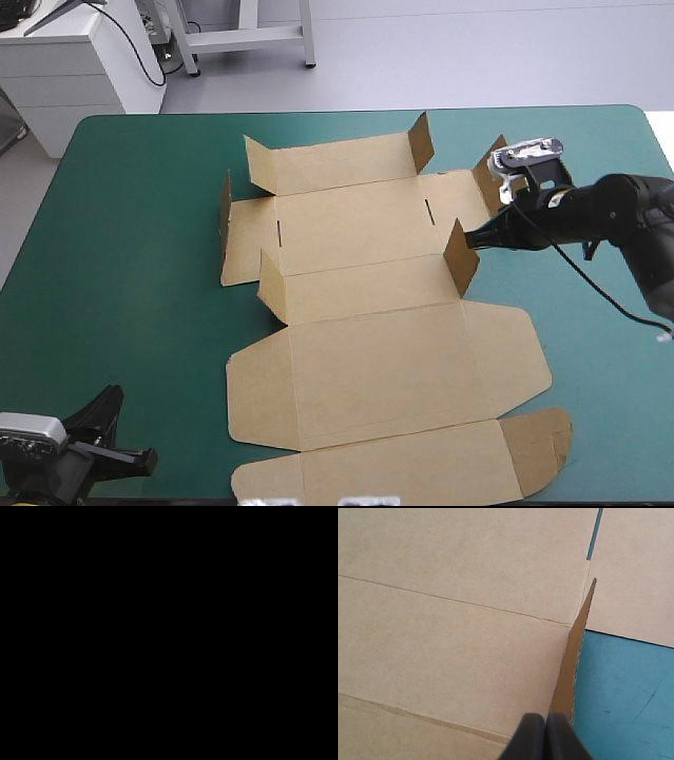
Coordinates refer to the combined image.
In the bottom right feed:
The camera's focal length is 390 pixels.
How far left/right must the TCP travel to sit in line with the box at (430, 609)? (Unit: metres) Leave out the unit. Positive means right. -0.099
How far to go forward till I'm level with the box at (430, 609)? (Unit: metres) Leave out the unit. 0.231
